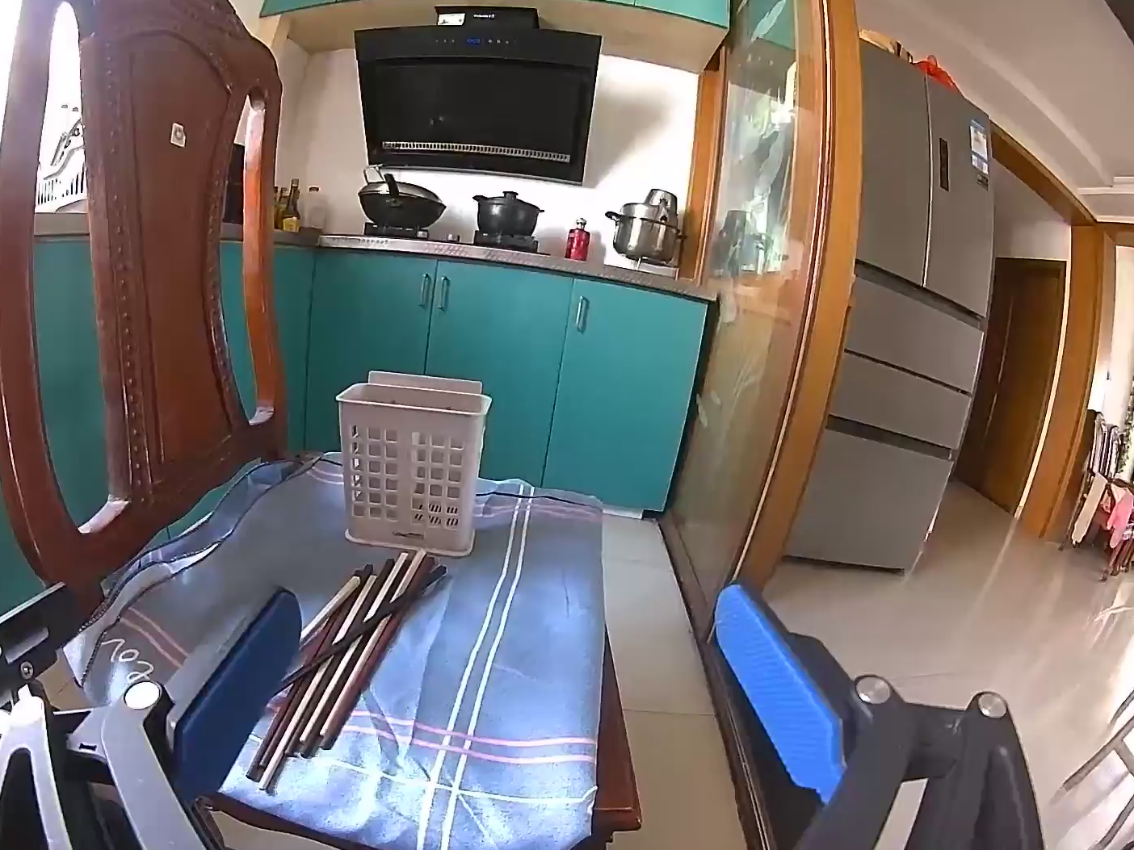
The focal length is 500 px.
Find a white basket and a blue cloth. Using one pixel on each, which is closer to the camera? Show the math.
White basket: pixel (408, 429), depth ~ 45.3 cm
Blue cloth: pixel (462, 757), depth ~ 25.9 cm
Compare the depths: 25.9 < 45.3
Closer to the camera: blue cloth
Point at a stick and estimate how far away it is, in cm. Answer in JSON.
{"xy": [377, 645], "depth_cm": 35.2}
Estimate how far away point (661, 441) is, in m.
1.543
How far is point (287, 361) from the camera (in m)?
1.428
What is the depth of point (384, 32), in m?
1.262
